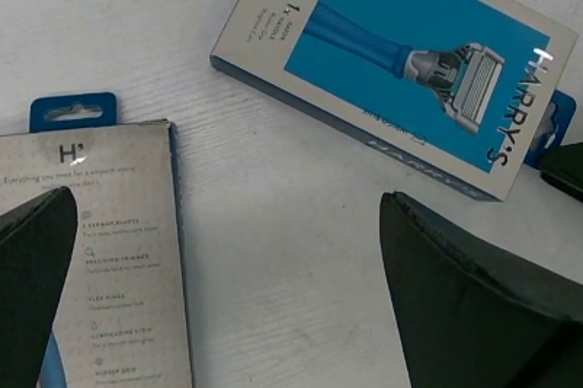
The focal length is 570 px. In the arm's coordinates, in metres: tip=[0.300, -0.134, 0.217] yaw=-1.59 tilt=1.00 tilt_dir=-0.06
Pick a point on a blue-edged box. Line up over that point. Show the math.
Blue-edged box: pixel (349, 26)
Going straight down, the gripper lands at: (220, 199)
Error right in the image ≈ 0.072 m
Error up in the image ≈ 0.099 m
Image right, in the arm's axes = (cos(yaw), sin(yaw)) = (cos(-1.59), sin(-1.59)) = (-0.019, -1.000)
Image up, in the arm's axes = (-sin(yaw), cos(yaw)) = (1.000, -0.019)
Move = error right × image right + error up × image up = 0.072 × (-0.019, -1.000) + 0.099 × (1.000, -0.019) = (0.098, -0.074) m
New position = tip + move = (0.300, -0.134) + (0.098, -0.074) = (0.398, -0.208) m
Length of the move = √(0.098² + (-0.074)²) = 0.123 m
Lined up before the move (within 0.02 m)? 0.123 ≥ 0.02, so no
